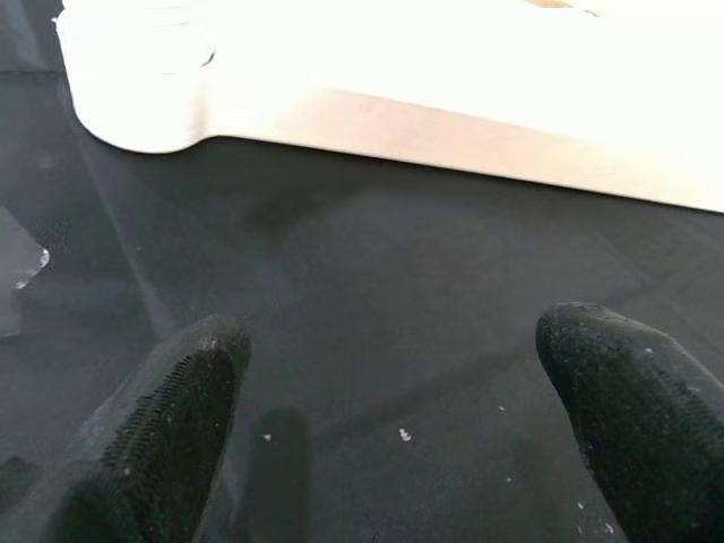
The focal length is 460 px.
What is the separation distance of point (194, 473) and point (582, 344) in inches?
2.74

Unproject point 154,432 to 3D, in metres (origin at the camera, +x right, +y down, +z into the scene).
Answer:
(-0.030, 0.022, 0.064)

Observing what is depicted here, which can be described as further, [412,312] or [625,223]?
[625,223]

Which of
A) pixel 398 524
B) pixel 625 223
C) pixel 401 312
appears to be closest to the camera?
pixel 398 524

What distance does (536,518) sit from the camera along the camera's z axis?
0.17 metres

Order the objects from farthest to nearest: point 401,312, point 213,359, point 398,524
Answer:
1. point 401,312
2. point 398,524
3. point 213,359

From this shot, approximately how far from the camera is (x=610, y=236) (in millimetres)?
305

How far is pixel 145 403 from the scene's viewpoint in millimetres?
67

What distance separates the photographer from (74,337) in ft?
0.50

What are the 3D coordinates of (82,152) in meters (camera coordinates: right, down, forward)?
(-0.126, -0.053, 0.203)

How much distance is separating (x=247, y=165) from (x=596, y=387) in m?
0.19

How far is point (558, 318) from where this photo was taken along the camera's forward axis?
0.307ft

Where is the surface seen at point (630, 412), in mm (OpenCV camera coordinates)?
(41, 22, 72)

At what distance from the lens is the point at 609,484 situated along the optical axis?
76 mm

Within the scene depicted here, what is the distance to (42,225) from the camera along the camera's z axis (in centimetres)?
17.6

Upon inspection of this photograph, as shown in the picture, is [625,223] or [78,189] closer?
[78,189]

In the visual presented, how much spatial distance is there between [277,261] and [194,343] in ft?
0.40

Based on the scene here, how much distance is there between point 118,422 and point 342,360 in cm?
12.4

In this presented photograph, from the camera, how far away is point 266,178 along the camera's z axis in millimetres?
229

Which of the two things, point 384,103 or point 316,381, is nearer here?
point 316,381

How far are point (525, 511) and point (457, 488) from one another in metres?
0.03

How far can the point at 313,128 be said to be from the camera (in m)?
0.24

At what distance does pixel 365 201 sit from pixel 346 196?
11 millimetres
